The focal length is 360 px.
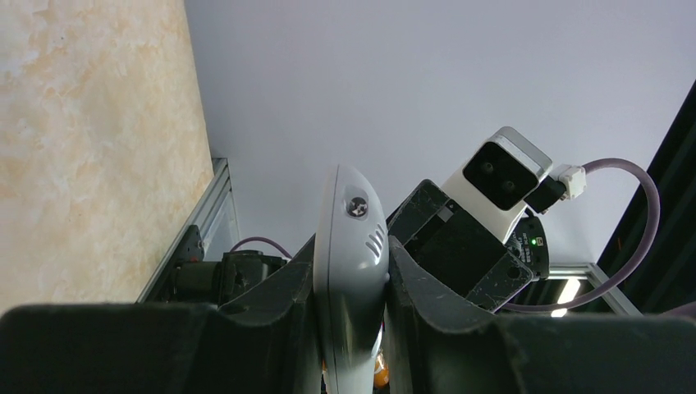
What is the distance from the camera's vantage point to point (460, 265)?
0.230 m

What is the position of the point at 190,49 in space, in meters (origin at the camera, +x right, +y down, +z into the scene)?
(-0.259, -0.233, 0.556)

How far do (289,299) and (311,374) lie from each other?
0.077 feet

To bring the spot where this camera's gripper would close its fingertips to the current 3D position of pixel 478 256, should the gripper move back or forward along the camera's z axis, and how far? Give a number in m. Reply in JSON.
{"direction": "forward", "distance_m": 0.081}

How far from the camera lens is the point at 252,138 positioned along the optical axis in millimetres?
727

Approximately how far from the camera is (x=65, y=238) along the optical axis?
304 millimetres

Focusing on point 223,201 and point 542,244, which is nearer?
point 542,244

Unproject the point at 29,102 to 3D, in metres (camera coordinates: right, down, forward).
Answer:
(-0.245, -0.072, 0.265)

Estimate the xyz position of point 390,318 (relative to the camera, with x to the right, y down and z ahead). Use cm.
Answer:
(1.1, 3.7, 10.8)

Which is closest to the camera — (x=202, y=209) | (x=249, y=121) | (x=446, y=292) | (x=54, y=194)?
(x=446, y=292)

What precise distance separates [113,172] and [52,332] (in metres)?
0.408

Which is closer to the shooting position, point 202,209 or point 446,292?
point 446,292

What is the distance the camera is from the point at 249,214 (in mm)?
829

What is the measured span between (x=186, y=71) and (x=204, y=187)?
0.653 ft

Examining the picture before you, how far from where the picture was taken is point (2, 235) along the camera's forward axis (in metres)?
0.246

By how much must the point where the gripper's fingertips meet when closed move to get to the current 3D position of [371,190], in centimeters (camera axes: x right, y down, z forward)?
(0.5, -2.2, -3.8)

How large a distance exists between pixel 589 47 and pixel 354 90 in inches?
17.49

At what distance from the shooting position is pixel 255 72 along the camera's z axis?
0.658m

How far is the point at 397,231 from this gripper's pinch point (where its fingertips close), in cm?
8.6

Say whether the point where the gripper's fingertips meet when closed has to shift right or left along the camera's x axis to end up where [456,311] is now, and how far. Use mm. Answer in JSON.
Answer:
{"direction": "right", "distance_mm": 22}

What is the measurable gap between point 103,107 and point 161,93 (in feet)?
0.414

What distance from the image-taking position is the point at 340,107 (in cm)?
69.9

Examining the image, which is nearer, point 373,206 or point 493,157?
point 373,206

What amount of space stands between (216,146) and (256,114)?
0.377 ft

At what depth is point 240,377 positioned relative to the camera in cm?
4.6

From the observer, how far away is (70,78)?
0.306 meters

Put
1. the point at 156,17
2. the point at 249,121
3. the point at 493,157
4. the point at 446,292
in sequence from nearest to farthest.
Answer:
the point at 446,292
the point at 493,157
the point at 156,17
the point at 249,121
